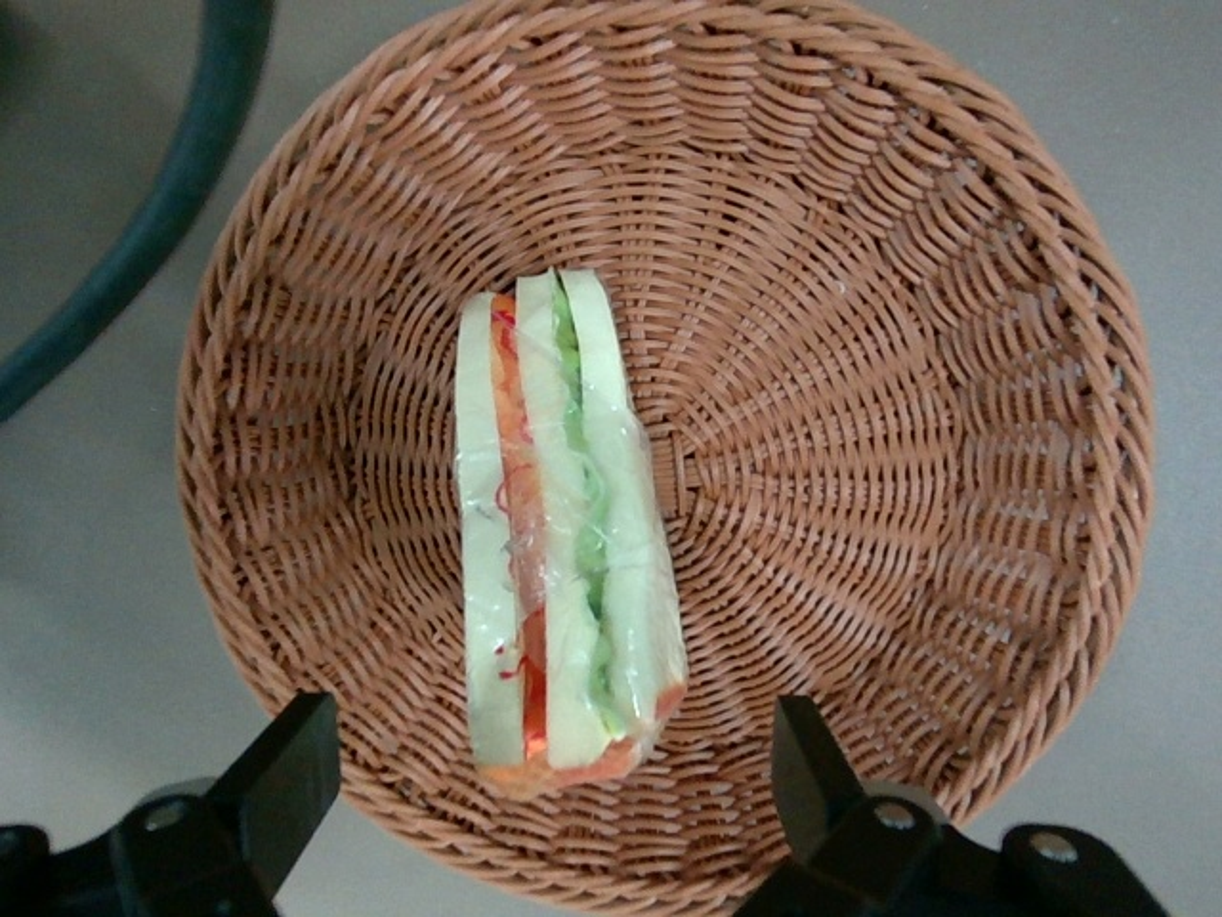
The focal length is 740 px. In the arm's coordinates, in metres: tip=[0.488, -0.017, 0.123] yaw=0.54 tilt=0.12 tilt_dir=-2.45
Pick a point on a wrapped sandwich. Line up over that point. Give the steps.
Wrapped sandwich: at (560, 535)
Going straight down, the gripper lands at: (562, 703)
Offset right in the image ~ -0.003 m
Offset up in the image ~ 0.031 m
Image right, in the arm's axes = (cos(yaw), sin(yaw)) = (cos(0.54), sin(0.54)) = (0.858, 0.514)
Image up, in the arm's axes = (-sin(yaw), cos(yaw)) = (-0.514, 0.858)
Move = offset right * image right + offset up * image up = -0.003 * (0.858, 0.514) + 0.031 * (-0.514, 0.858) = (-0.019, 0.025) m
New position = tip + move = (0.488, -0.017) + (-0.019, 0.025) = (0.469, 0.008) m
Distance to move = sqrt((-0.019)**2 + 0.025**2) = 0.031 m
Lined up before the move (within 0.02 m)? 0.031 >= 0.02, so no
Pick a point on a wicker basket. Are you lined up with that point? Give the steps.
Wicker basket: at (919, 384)
Going straight down, the gripper lands at: (562, 703)
Offset right in the image ~ 0.103 m
Offset up in the image ~ 0.062 m
Image right, in the arm's axes = (cos(yaw), sin(yaw)) = (cos(0.54), sin(0.54)) = (0.858, 0.514)
Image up, in the arm's axes = (-sin(yaw), cos(yaw)) = (-0.514, 0.858)
Move = offset right * image right + offset up * image up = 0.103 * (0.858, 0.514) + 0.062 * (-0.514, 0.858) = (0.057, 0.106) m
New position = tip + move = (0.488, -0.017) + (0.057, 0.106) = (0.545, 0.089) m
Distance to move = sqrt(0.057**2 + 0.106**2) = 0.120 m
Lined up (within 0.02 m)? 0.120 >= 0.02, so no
